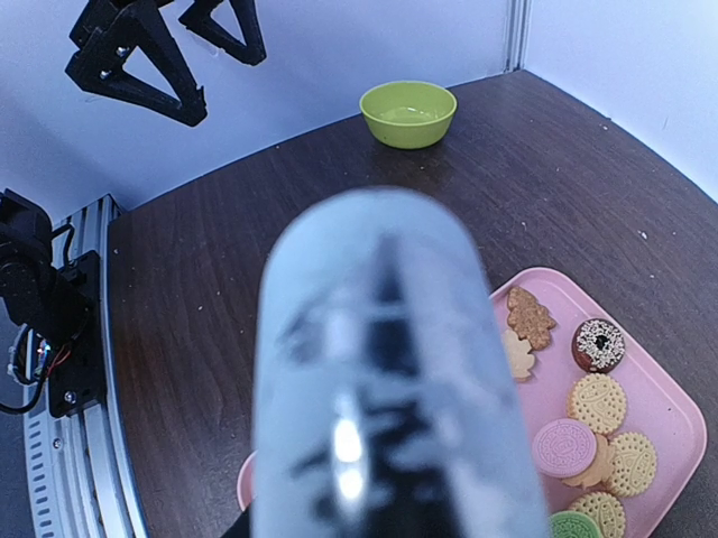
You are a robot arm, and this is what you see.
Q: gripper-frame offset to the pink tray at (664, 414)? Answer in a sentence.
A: It's 9.1 inches to the right, 4.2 inches down and 3.6 inches forward in the gripper's frame.
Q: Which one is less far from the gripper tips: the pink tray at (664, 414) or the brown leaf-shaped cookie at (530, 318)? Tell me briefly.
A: The brown leaf-shaped cookie sits closer.
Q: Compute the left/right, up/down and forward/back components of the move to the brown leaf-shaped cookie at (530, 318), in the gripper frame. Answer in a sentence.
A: You'd move 4.9 inches to the right, 2.4 inches down and 6.8 inches forward.
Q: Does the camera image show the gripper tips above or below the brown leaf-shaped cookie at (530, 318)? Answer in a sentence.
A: In the camera image, the gripper tips are below the brown leaf-shaped cookie at (530, 318).
